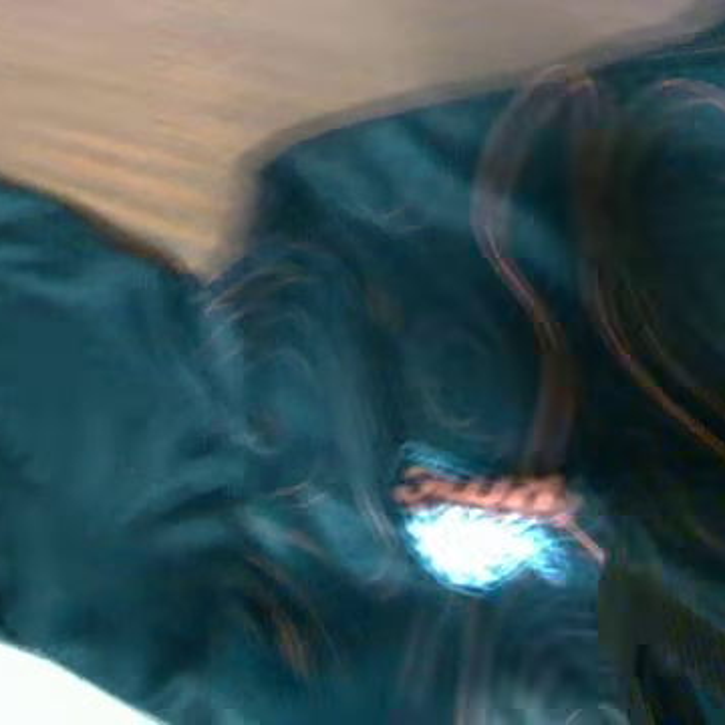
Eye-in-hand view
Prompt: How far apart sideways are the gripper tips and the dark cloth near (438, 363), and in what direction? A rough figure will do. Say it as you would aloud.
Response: Right: sixty-nine millimetres.

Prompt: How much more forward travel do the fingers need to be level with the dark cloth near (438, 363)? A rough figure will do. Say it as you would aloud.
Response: One hundred seventy-eight millimetres.

